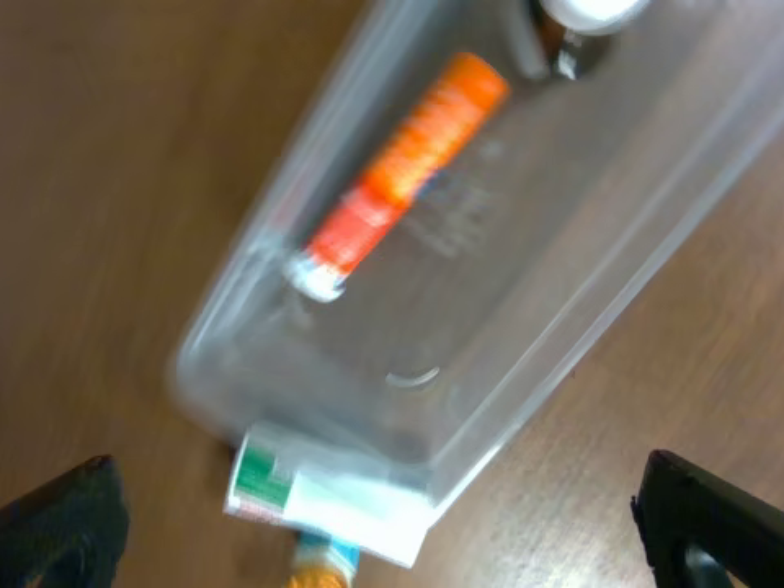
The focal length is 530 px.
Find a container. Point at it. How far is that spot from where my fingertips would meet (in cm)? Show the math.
Where the fingertips would meet: pixel (382, 483), depth ≈ 9.5 cm
Container: pixel (405, 373), depth ≈ 32.3 cm
Forward = object depth - fingertip depth = 32.3 - 9.5 = 22.8 cm
Right of the fingertips ≈ 1.2 cm
Down from the fingertips ≈ 1.3 cm
Straight-line distance = sqrt(forward^2 + right^2 + down^2) = sqrt(22.8^2 + 1.2^2 + 1.3^2) = 22.9 cm
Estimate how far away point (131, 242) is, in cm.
32.0
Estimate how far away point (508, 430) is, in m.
0.326
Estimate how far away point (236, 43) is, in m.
0.284
